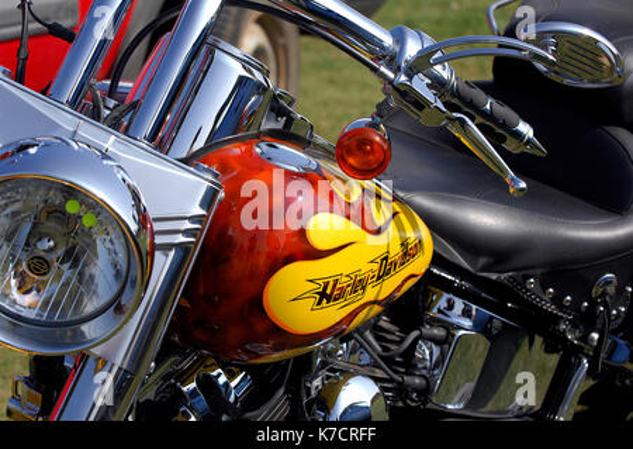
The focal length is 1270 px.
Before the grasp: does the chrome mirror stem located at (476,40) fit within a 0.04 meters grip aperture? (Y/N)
Y
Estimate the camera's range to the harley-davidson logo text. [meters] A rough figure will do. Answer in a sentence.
The harley-davidson logo text has a depth from the camera of 1.6 meters.
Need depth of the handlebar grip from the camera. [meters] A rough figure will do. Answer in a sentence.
The handlebar grip has a depth from the camera of 1.4 meters.
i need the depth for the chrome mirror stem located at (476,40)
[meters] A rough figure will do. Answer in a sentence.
The z-distance from the camera to the chrome mirror stem located at (476,40) is 1.3 meters.
